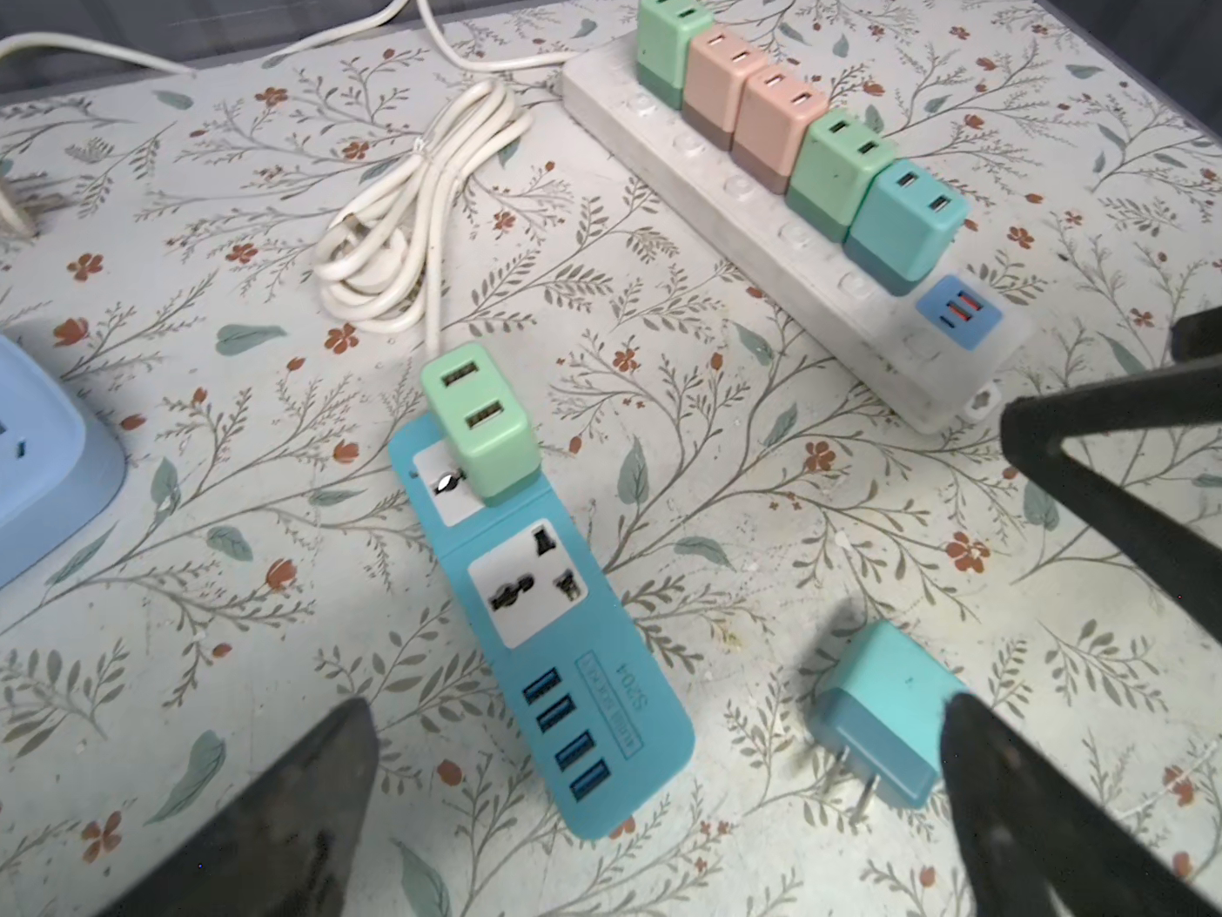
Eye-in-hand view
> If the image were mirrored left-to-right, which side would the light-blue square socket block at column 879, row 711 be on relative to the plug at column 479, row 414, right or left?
Left.
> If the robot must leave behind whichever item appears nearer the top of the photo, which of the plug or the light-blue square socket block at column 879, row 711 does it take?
The light-blue square socket block.
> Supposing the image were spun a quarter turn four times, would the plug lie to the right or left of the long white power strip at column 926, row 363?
Left.
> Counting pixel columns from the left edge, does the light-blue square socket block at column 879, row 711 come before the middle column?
No.
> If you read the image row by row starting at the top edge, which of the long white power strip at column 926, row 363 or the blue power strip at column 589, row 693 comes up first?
The long white power strip.
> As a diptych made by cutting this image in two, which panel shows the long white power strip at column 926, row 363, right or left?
Right.
